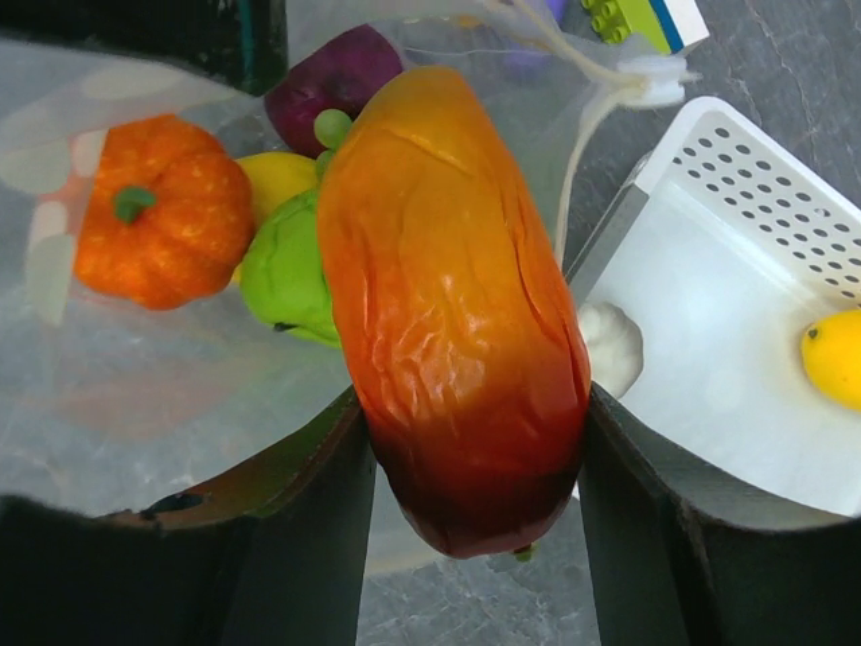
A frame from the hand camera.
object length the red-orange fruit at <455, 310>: 0.106 m
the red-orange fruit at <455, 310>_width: 0.049 m
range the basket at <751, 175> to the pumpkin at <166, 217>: 0.297 m
